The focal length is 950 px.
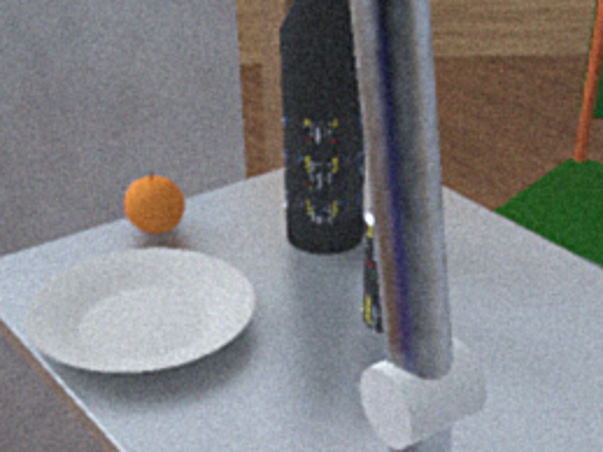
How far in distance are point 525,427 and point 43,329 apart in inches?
17.81

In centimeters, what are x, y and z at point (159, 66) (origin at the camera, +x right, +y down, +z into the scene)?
(-20.5, -22.9, 145.7)

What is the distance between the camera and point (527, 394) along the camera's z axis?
831mm

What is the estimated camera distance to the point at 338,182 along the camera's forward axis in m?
1.016

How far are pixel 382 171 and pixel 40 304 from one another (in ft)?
1.662

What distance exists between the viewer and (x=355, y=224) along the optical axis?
1053 millimetres

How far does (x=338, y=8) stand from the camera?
3.106 feet

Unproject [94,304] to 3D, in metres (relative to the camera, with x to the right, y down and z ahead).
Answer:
(-0.206, 0.079, 0.968)

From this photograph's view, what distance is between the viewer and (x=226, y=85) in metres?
1.540

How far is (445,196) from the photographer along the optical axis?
3.851 feet

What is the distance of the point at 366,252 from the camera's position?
88.8cm

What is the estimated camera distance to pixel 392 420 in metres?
0.589

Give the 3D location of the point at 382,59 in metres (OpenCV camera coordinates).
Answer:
(0.044, -0.087, 0.522)

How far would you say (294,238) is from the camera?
1064 mm
